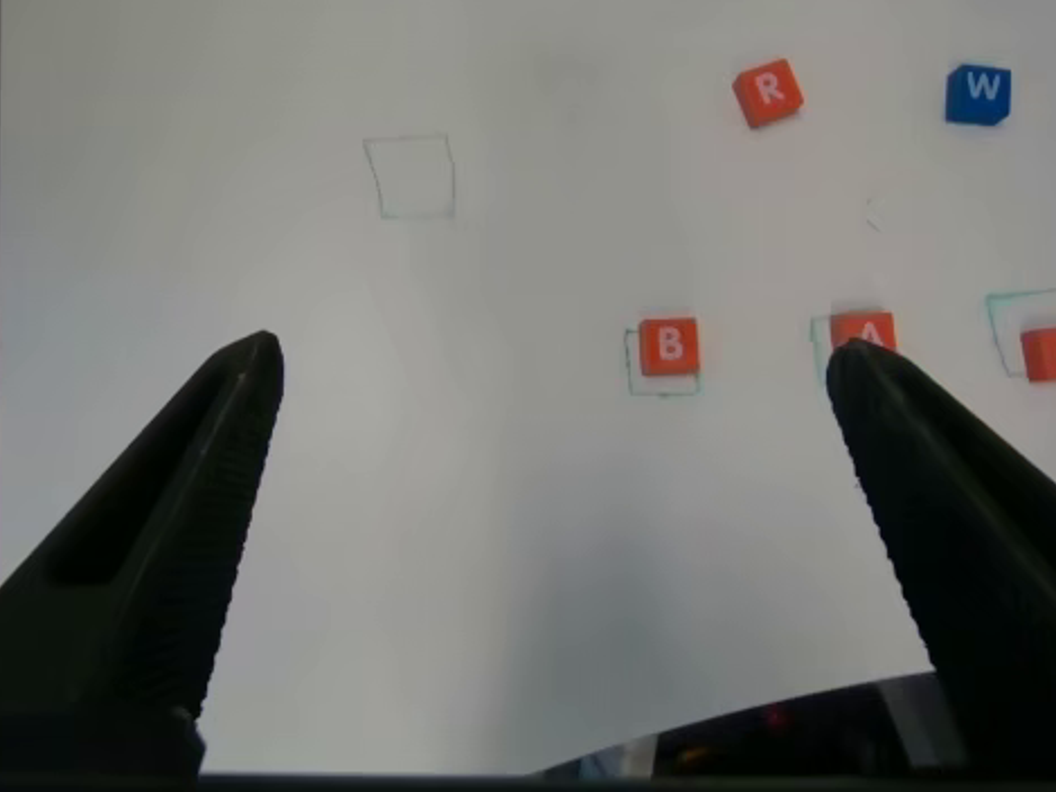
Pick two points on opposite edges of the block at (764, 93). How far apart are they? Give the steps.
Actual size ~ 3.3 cm
Opposite edges: (742, 103), (796, 81)
Size in pixels = sqrt((796 - 742)**2 + (103 - 81)**2) = 58 px
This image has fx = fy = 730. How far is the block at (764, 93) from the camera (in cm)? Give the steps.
Depth = focal length * actual size / size in pixels = 730 * 3.3 / 58 = 41.5 cm
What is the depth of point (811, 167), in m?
0.43
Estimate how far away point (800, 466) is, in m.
0.41
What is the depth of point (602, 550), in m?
0.40
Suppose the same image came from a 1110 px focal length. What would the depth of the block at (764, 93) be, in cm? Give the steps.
Depth = focal length * actual size / size in pixels = 1110 * 3.3 / 58 = 63.2 cm
